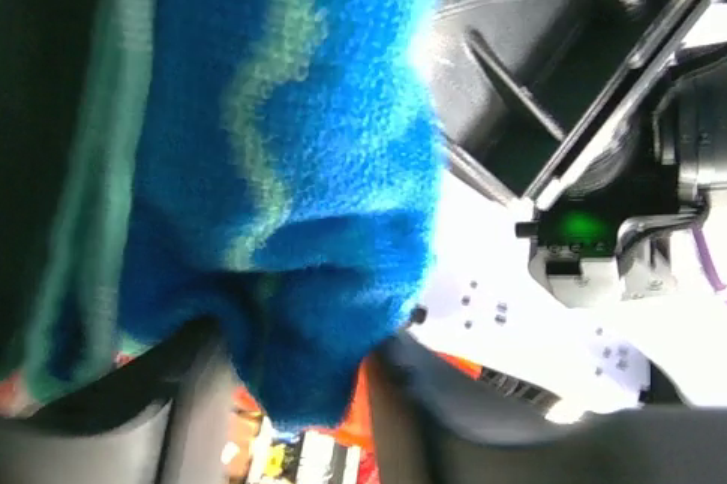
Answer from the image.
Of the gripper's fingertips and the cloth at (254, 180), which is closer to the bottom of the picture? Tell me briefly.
The gripper's fingertips are nearer the bottom of the picture than the cloth at (254, 180).
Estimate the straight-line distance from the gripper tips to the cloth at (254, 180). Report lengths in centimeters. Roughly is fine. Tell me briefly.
The cloth at (254, 180) lies roughly 6 centimetres from the fingertips.
